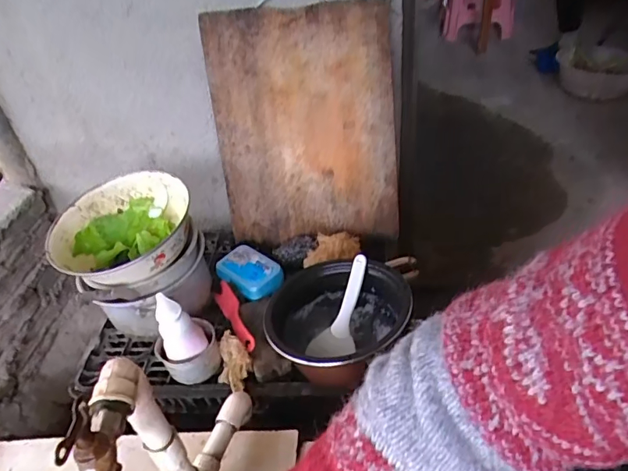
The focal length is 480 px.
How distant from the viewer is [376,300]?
751 millimetres

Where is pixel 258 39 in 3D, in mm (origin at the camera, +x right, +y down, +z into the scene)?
(-85, -307, 762)

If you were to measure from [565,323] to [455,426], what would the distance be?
3.98 inches

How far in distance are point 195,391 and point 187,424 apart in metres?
0.084

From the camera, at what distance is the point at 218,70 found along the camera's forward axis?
2.581 ft

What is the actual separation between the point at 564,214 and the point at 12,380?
4.484 feet

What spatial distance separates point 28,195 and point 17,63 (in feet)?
0.812

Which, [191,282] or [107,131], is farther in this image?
[107,131]

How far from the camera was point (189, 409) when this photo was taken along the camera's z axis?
74.1 centimetres

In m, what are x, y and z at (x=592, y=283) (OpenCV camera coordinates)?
(0.129, 0.022, 0.213)

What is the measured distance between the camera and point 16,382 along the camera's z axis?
0.955 metres

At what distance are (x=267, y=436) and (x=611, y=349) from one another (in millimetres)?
525

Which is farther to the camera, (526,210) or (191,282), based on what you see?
(526,210)

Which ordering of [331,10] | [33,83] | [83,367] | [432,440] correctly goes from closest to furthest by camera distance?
[432,440] → [331,10] → [83,367] → [33,83]

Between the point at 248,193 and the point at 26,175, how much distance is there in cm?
46.0

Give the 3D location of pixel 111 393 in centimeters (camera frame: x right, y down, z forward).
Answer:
(-15.0, 11.8, 37.3)

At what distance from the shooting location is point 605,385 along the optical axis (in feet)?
0.687

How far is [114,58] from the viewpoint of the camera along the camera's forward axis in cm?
83.0

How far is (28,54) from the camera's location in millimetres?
827

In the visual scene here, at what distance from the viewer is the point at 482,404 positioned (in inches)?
10.34

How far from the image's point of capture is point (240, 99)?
80.7 cm

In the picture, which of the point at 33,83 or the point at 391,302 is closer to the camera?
the point at 391,302

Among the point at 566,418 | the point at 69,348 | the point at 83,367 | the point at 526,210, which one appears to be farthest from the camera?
the point at 526,210
